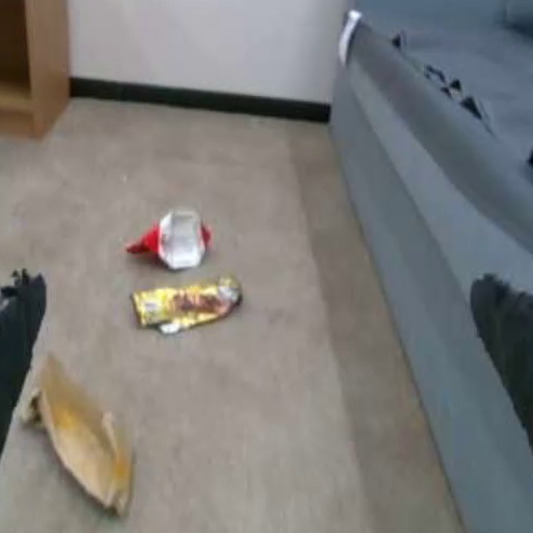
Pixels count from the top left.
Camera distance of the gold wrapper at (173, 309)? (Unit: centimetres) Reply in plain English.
The gold wrapper at (173, 309) sits 88.1 centimetres from the camera.
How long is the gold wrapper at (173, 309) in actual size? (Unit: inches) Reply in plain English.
The longest visible dimension of the gold wrapper at (173, 309) is 7.2 inches.
